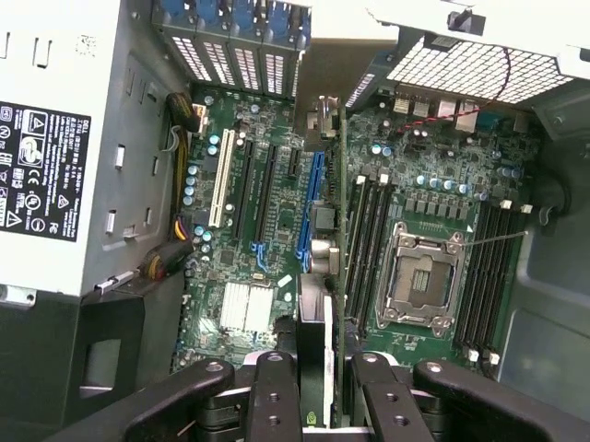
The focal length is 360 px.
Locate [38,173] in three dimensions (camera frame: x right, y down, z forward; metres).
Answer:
(-0.129, -0.026, 0.182)

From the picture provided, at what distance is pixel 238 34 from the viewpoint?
0.216 metres

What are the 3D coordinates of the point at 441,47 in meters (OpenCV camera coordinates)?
(0.083, -0.101, 0.203)

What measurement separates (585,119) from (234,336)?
326 millimetres

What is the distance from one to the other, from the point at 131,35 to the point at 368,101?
20.0 cm

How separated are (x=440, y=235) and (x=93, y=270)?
28.6 centimetres

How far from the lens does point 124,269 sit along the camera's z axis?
0.790 feet

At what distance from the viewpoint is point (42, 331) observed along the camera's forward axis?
186 millimetres

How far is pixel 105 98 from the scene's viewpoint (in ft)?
0.596

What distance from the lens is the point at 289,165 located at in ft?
1.061

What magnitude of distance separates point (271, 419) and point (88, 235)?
152mm

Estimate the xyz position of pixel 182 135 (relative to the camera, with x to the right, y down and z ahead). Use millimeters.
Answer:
(-91, -73, 294)

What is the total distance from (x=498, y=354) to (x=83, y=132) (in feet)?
1.246

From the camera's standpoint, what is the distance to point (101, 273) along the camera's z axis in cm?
20.8

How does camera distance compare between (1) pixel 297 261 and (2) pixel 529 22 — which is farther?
(1) pixel 297 261

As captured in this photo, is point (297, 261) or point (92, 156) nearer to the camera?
point (92, 156)

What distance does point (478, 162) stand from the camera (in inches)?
13.31

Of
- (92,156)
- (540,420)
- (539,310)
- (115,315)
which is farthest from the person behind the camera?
(539,310)

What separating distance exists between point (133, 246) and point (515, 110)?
0.328 metres

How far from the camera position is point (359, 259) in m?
0.336

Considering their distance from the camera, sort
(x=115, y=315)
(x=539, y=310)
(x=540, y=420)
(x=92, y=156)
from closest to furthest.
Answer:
(x=540, y=420) < (x=92, y=156) < (x=115, y=315) < (x=539, y=310)

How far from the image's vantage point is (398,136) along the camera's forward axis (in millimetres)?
330
